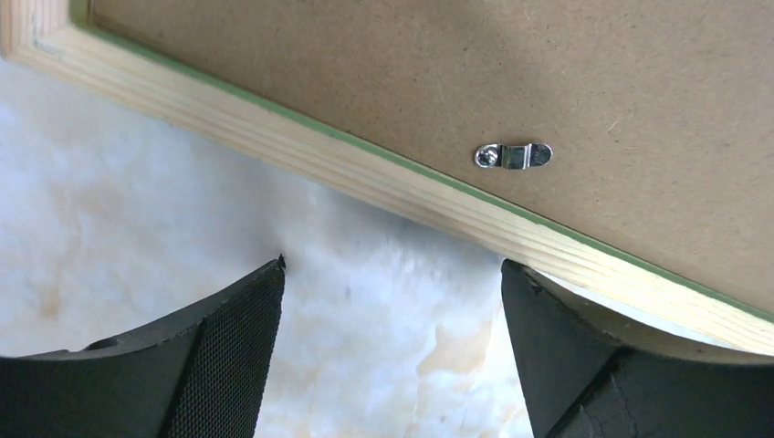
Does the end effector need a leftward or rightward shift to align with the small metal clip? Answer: Right.
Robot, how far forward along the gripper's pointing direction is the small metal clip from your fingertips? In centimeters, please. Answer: 2.1 cm.
